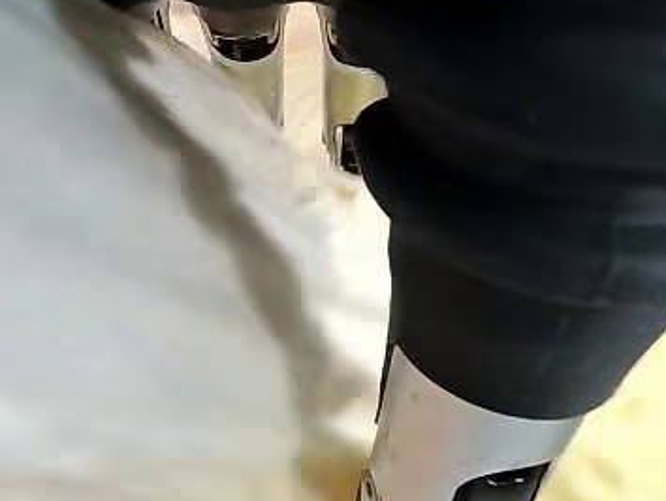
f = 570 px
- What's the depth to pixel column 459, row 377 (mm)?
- 71 mm
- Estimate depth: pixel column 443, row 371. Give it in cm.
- 7.1 cm
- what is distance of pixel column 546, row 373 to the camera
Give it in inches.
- 2.8 in
